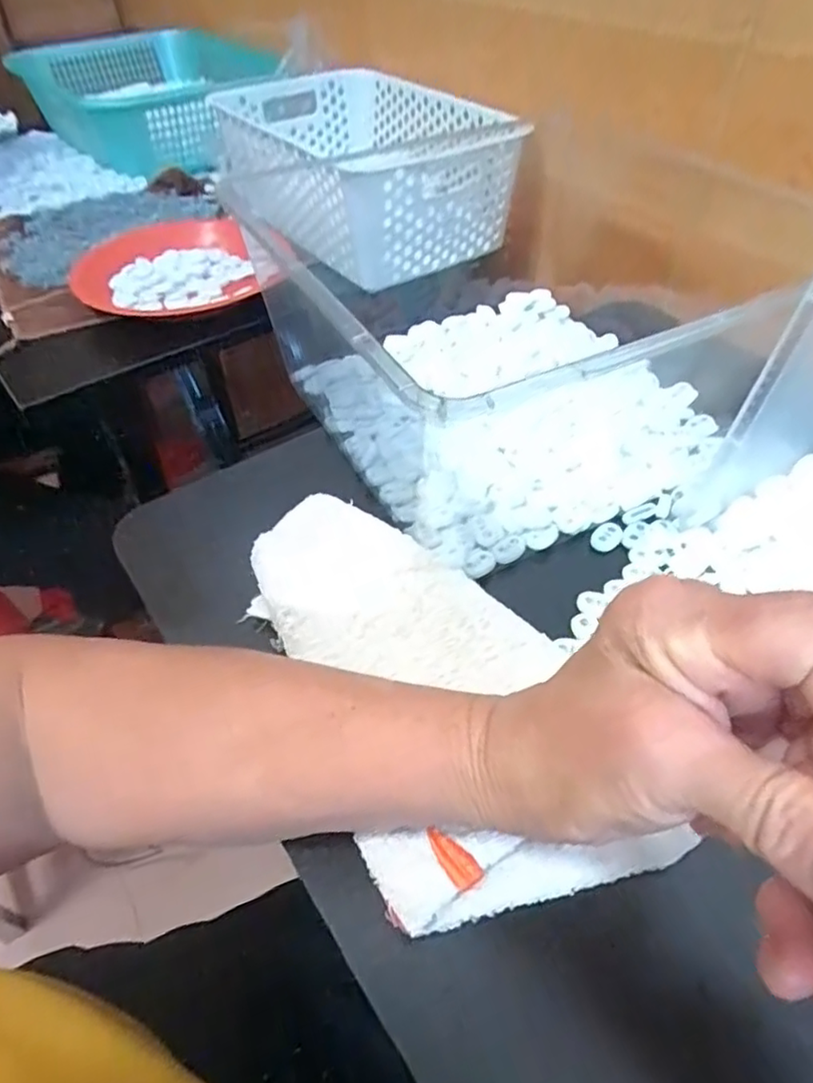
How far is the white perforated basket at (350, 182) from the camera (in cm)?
66.0
